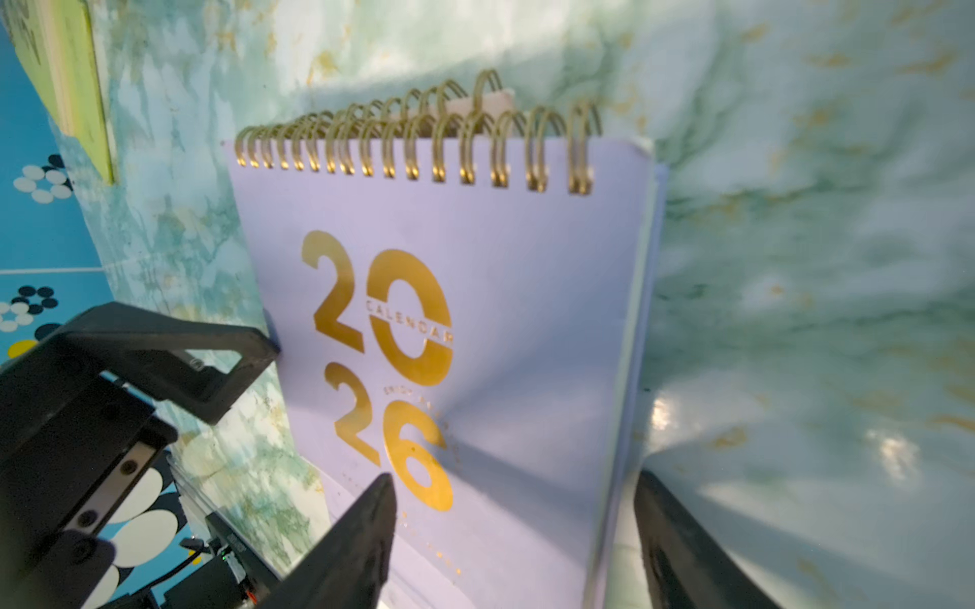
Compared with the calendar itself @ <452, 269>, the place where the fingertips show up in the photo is lower.
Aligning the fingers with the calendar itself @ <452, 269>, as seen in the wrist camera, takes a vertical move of 55 millimeters up.
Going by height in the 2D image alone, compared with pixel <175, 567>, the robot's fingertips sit higher.
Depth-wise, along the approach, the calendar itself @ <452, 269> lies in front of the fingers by 18 millimeters.
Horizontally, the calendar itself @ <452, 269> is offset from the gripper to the left.
